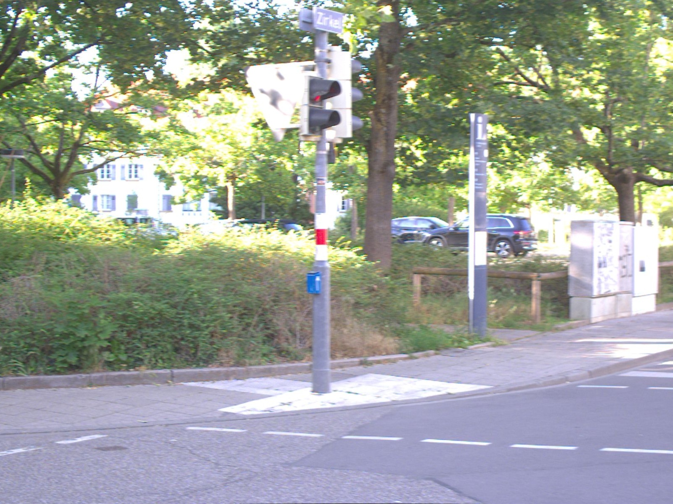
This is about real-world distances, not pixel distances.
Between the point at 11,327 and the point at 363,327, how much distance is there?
4.13 meters

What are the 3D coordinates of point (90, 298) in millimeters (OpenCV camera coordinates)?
(-2311, 432, 13563)

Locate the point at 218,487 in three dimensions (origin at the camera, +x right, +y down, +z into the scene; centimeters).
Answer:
(-71, 141, 868)

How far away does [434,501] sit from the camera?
8206 mm

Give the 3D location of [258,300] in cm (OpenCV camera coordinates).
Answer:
(-79, 48, 1453)

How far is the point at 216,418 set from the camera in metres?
11.9

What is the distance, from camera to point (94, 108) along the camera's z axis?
1475 inches

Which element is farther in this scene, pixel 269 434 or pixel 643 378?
pixel 643 378

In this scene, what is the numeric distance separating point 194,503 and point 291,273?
7429 mm

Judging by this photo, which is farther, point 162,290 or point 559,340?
point 559,340

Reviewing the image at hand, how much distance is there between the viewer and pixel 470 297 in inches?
830

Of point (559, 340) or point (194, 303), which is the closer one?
point (194, 303)

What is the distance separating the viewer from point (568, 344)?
18.0 metres

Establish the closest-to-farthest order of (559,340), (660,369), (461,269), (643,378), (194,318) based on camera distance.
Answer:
(194,318) < (643,378) < (660,369) < (559,340) < (461,269)

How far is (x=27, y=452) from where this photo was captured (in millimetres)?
10249

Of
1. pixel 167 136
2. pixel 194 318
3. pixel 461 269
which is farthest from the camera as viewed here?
pixel 167 136

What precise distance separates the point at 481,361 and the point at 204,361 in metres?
3.39

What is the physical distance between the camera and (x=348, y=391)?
13574 millimetres

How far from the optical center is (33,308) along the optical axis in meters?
13.8

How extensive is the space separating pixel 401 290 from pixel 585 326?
3.16 meters

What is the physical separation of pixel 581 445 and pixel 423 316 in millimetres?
10603

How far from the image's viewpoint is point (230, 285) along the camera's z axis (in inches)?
570

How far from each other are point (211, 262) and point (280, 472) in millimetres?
5687
